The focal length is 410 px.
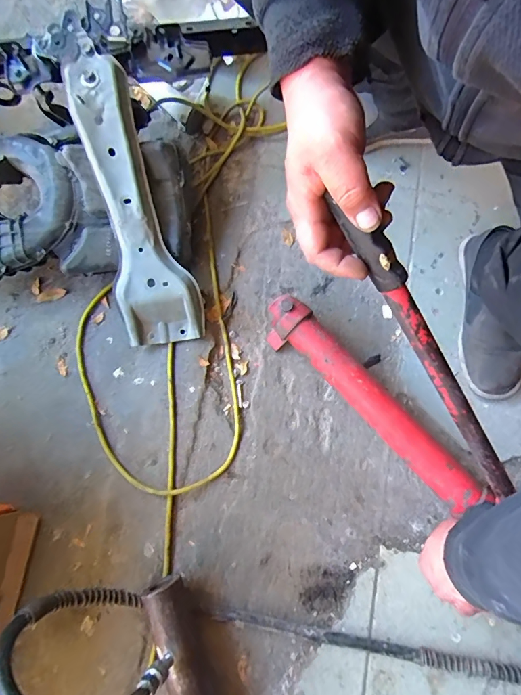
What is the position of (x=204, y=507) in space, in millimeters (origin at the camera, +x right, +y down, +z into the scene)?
(-86, 243, 628)

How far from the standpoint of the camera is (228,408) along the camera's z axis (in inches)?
26.26

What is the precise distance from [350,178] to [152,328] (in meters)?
0.46

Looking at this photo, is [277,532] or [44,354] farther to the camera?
[44,354]

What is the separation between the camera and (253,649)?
584mm

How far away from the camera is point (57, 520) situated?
2.071 feet

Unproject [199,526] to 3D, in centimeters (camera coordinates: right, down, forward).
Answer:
(-9.2, 26.8, 62.1)

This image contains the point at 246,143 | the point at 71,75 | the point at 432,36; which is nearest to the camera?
the point at 432,36

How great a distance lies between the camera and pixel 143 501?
0.63 m

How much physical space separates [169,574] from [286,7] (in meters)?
0.67

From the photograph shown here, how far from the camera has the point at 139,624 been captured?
0.59 metres

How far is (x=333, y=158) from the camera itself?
0.936 ft

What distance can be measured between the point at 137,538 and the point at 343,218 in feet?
1.79

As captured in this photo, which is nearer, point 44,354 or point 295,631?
point 295,631

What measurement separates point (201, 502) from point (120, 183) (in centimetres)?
49.5

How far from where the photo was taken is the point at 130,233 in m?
0.62

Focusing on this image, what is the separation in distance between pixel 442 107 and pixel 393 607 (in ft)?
2.06

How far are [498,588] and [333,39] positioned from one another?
471mm

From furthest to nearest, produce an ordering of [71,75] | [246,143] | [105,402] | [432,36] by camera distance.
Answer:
[246,143] → [105,402] → [71,75] → [432,36]

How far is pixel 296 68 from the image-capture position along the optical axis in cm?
30.1

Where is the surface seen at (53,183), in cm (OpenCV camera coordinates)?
(-32.7, -26.0, 63.8)

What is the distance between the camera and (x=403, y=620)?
23.05 inches

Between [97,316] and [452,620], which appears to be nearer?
[452,620]
